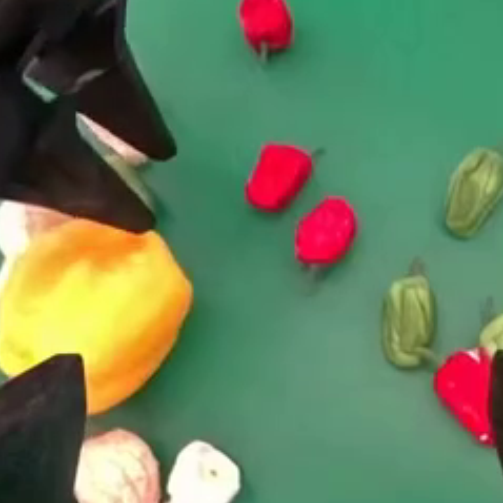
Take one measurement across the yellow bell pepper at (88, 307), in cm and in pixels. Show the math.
Physical size ~ 8.0 cm
Opposite edges: (11, 270), (170, 346)
Size in the image = sqrt((170 - 11)**2 + (346 - 270)**2) = 176 px
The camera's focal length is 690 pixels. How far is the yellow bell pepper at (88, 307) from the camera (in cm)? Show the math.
Distance = focal length * physical size / size in the image = 690 * 8.0 / 176 = 31.4 cm
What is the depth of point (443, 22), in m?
0.355
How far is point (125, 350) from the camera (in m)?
0.295
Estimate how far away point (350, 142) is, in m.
0.350
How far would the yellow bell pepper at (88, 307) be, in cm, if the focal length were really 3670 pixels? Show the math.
Distance = focal length * physical size / size in the image = 3670 * 8.0 / 176 = 166.8 cm
